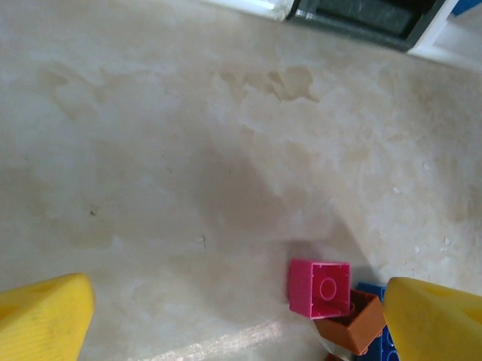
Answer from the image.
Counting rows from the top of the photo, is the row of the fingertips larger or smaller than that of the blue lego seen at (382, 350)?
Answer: smaller
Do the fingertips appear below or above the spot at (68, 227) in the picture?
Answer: below
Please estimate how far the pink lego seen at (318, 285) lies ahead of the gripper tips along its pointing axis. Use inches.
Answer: about 2.4 inches
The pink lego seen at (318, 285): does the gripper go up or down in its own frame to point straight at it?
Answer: down
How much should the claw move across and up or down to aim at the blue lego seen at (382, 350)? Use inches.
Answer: 3.7 inches to the right / 4.3 inches down
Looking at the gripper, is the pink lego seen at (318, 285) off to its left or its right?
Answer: right
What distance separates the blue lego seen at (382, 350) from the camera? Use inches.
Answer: about 7.5 inches
